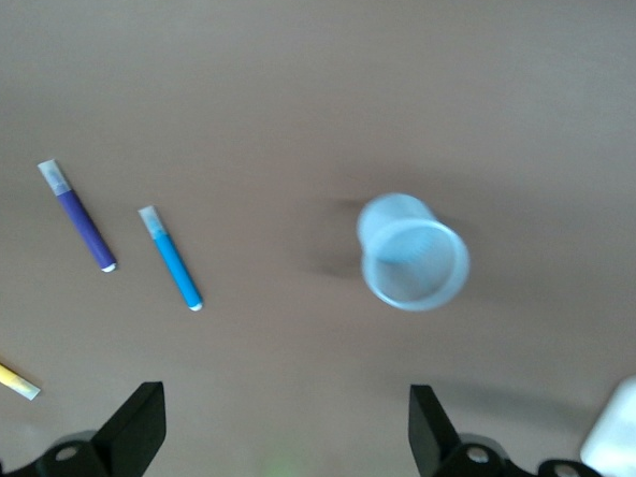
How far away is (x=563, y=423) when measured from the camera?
57.5cm

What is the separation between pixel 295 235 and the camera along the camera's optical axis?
46.6 centimetres

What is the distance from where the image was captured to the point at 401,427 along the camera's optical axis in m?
0.575

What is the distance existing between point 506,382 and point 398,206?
314mm

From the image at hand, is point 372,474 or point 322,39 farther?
point 372,474

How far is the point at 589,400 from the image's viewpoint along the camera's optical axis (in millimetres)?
559

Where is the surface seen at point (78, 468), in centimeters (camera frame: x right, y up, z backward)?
(-5.8, -5.6, -10.0)

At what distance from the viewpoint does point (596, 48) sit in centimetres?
39.6

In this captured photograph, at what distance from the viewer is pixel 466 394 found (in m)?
0.555

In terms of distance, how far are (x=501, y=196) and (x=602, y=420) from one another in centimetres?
37.6

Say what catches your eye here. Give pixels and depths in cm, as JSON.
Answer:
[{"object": "light blue cup", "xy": [413, 254], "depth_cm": 46.2}, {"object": "purple pen", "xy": [78, 215], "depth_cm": 44.5}, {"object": "yellow pen", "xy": [5, 374], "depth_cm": 53.0}, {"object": "blue marker", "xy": [170, 258], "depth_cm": 46.7}]

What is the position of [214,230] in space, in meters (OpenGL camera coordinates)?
(-0.115, 0.009, -0.463)

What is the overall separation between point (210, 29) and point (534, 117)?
0.330 meters

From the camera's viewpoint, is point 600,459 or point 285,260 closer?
point 285,260

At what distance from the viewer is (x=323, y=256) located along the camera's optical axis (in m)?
0.476

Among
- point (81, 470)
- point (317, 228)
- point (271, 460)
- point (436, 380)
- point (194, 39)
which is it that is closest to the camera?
point (81, 470)

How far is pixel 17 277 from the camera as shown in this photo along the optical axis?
0.484 metres

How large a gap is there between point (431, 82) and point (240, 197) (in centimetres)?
22.7
